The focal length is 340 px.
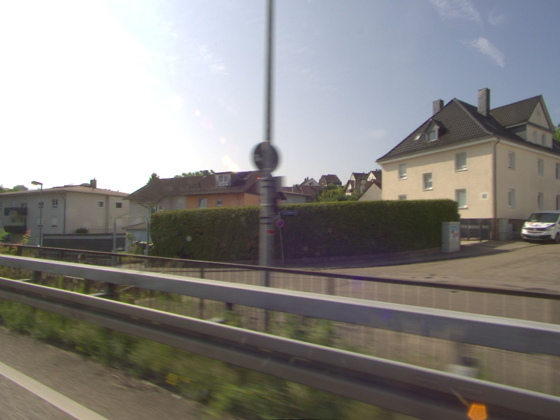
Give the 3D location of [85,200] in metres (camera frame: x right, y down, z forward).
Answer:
(-28.72, -1.30, 52.12)

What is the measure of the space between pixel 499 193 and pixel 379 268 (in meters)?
14.0

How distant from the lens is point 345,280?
12597 mm

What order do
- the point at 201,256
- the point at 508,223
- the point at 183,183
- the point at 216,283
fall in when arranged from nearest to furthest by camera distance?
1. the point at 216,283
2. the point at 201,256
3. the point at 508,223
4. the point at 183,183

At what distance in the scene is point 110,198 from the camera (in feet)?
180

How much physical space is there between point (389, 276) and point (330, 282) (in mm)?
2337

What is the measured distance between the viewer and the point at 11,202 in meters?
57.1

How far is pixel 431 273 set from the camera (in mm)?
12583

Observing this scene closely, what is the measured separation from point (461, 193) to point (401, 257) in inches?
429

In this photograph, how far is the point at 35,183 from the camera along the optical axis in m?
30.4

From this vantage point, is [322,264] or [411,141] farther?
[411,141]

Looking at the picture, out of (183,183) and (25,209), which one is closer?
(183,183)

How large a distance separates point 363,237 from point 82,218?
4729 cm

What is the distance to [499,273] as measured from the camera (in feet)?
38.3

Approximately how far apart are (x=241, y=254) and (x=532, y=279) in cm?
1381

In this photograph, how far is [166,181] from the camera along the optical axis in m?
48.7

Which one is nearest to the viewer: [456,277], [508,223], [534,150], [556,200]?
[456,277]

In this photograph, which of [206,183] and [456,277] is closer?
[456,277]

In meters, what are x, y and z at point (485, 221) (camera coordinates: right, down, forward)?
(14.19, 0.78, 23.13)

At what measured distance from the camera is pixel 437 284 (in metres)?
10.5

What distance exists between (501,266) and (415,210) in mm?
6286

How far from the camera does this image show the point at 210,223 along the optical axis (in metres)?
20.7

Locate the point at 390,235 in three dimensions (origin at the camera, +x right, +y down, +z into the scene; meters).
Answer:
(5.98, 1.35, 18.36)
